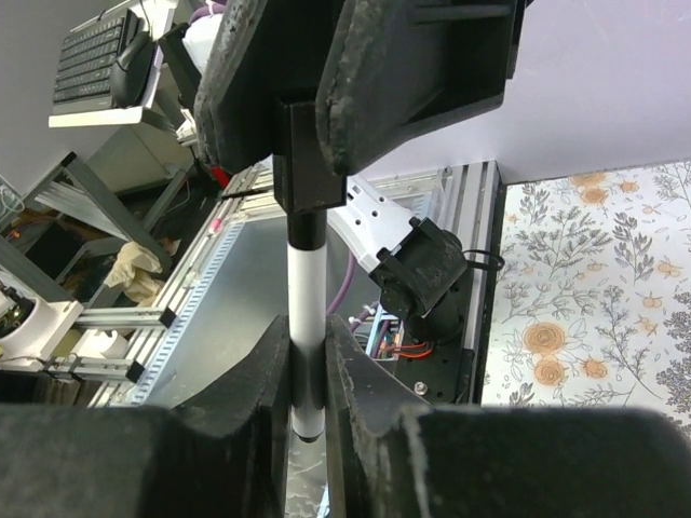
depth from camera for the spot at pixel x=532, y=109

25.9 inches

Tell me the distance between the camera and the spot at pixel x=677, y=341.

17.6 inches

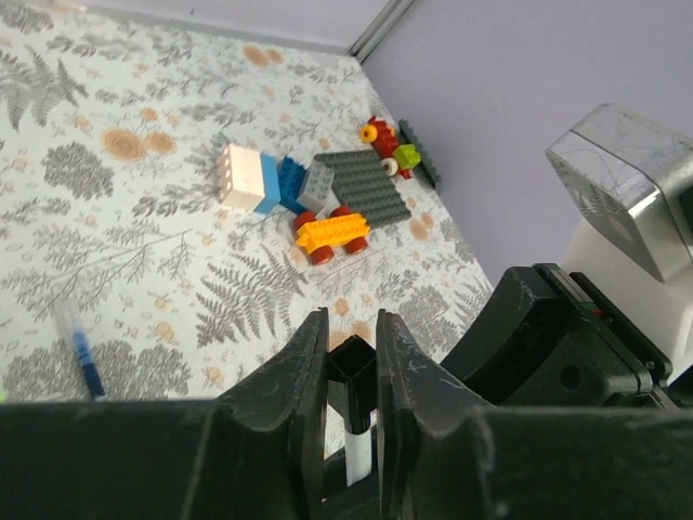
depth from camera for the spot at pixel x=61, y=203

16.4 inches

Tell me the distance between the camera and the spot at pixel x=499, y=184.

31.7 inches

